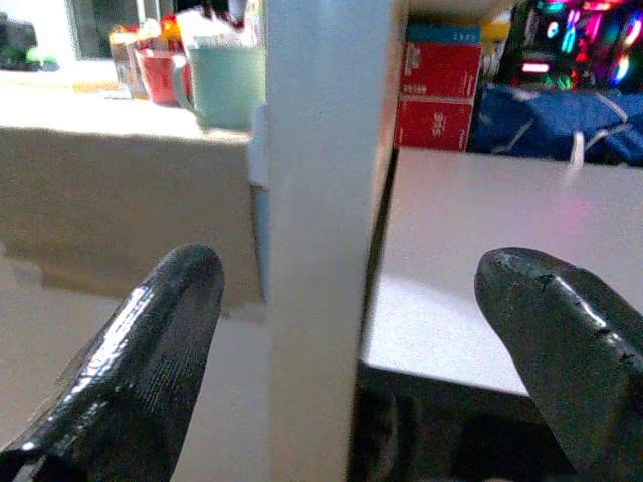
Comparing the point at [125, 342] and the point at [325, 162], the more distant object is the point at [325, 162].
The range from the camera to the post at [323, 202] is 322 mm.
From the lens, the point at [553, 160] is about 784 mm away.
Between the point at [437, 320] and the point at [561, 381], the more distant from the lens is the point at [437, 320].
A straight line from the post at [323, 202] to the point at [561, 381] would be 259 mm long.
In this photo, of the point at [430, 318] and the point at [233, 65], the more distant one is the point at [233, 65].
